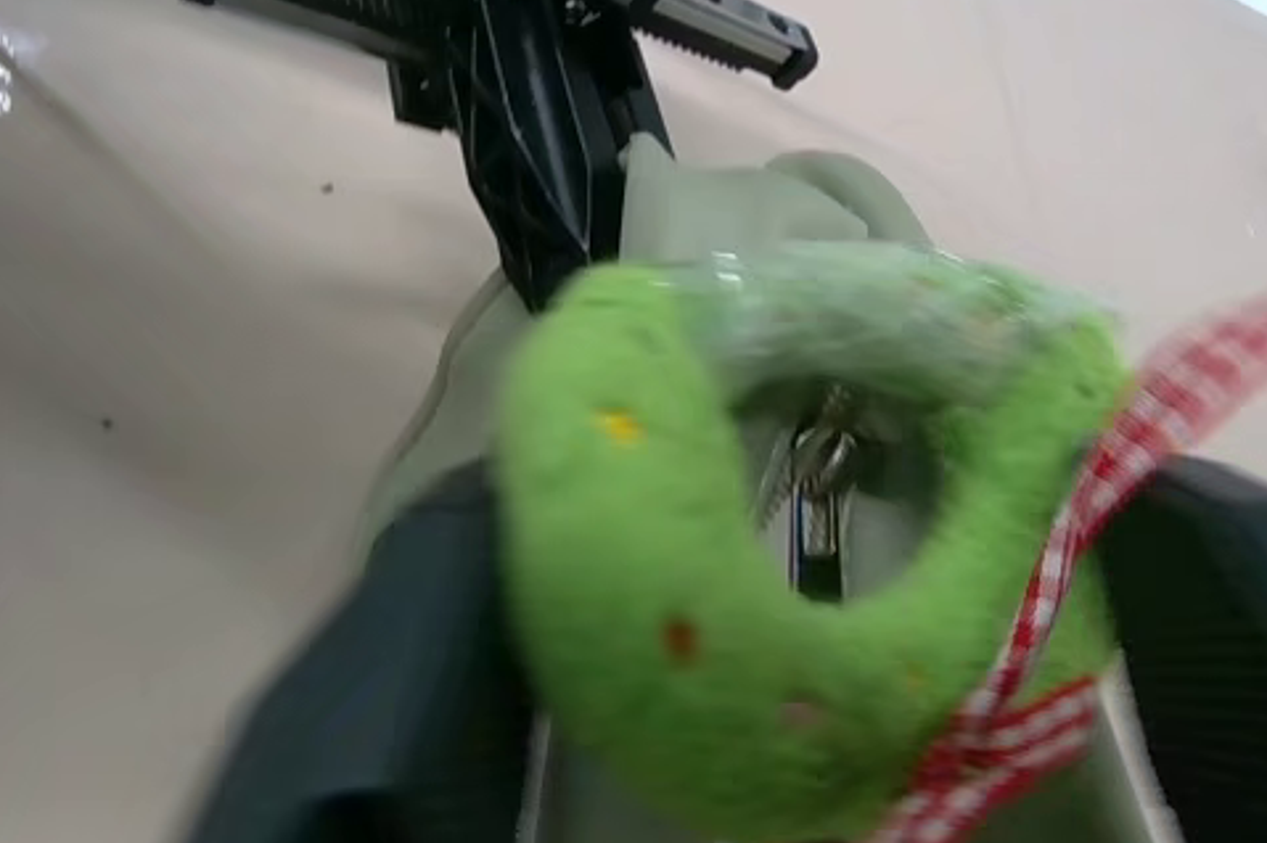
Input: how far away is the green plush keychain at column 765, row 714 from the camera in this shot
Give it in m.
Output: Its depth is about 0.068 m.
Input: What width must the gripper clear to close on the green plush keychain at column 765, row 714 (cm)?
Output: About 4.2 cm across.
